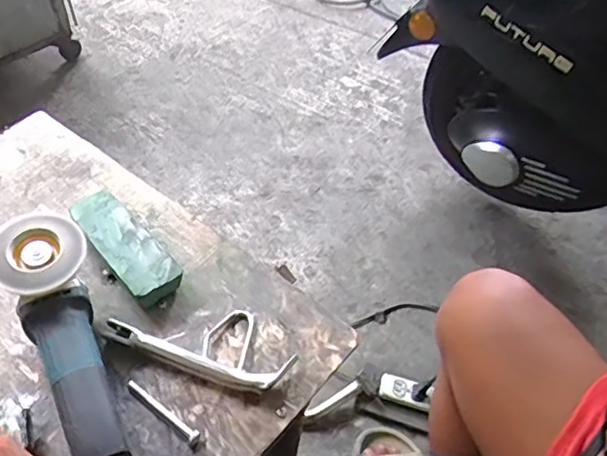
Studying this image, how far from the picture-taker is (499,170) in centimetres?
111.3

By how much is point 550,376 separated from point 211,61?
1533mm

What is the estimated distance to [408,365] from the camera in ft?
3.673

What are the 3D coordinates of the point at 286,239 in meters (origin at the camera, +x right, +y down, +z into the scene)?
(-0.042, 0.025, 1.306)

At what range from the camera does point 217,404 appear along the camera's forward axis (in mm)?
581

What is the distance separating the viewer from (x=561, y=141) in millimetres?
1054

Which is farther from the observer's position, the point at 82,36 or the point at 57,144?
the point at 82,36

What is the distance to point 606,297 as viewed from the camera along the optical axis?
4.270 ft

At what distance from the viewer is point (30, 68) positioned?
1725 millimetres

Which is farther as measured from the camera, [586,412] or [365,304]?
[365,304]

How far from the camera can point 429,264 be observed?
129.9 cm

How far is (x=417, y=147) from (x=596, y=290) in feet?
1.710

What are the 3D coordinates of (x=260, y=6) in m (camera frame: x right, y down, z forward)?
(-0.159, -0.800, 2.034)

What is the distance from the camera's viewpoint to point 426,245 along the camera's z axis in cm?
134.2

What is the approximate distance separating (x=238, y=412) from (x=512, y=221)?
1015mm

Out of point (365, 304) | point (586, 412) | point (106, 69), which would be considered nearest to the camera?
point (586, 412)

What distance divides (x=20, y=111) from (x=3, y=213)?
3.226 ft

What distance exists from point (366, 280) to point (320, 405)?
315 mm

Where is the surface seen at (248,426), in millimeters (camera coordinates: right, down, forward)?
(-56, 198, 572)

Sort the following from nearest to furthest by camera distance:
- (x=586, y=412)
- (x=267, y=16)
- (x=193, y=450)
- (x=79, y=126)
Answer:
(x=586, y=412)
(x=193, y=450)
(x=79, y=126)
(x=267, y=16)

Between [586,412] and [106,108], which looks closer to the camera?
[586,412]

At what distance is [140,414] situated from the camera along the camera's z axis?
56.5 centimetres

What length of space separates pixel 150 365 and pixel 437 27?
844 mm
